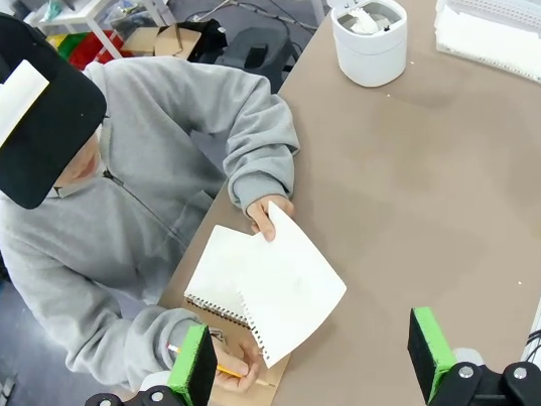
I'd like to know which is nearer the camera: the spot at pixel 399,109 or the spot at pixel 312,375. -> The spot at pixel 312,375
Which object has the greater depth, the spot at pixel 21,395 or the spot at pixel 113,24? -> The spot at pixel 113,24
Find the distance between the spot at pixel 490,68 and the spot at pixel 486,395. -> Approximately 76.9 centimeters
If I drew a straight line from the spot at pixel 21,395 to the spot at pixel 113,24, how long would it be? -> Approximately 265.2 centimeters
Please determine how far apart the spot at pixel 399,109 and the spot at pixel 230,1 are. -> Approximately 220.8 centimeters
